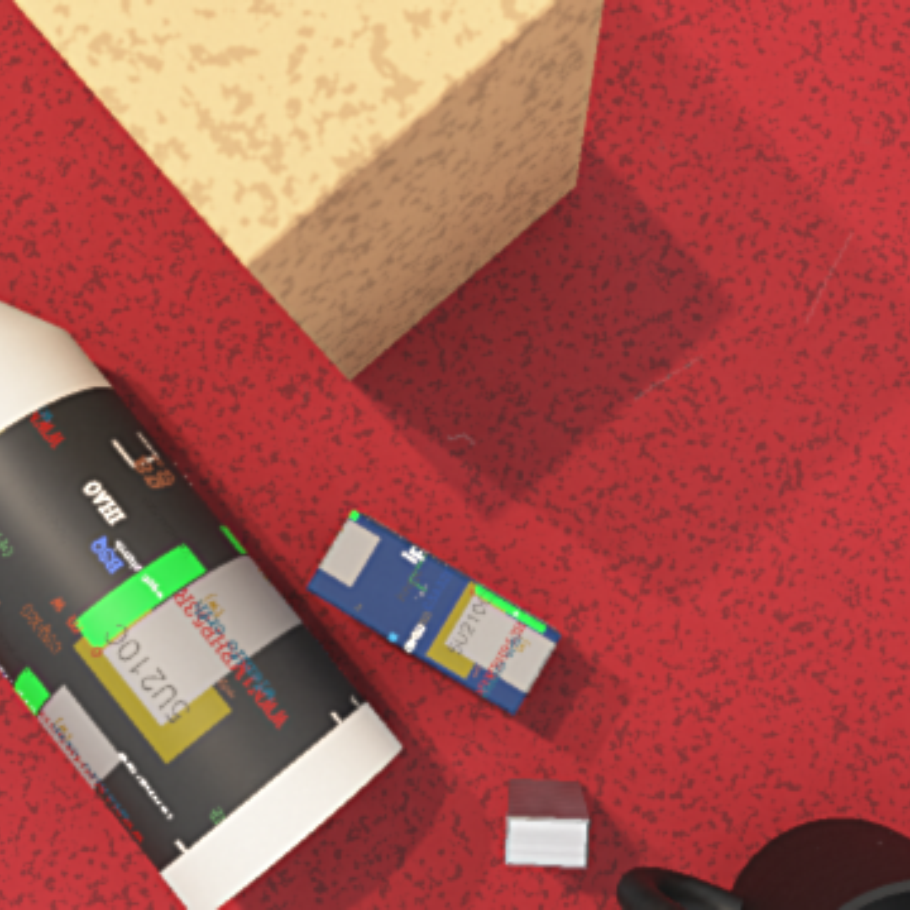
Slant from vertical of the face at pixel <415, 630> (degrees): 90°
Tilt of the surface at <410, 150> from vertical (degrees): 0°
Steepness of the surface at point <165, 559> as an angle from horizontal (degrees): 40°
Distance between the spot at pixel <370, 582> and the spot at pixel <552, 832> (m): 0.079 m
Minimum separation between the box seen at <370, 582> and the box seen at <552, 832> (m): 0.021 m
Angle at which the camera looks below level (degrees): 85°
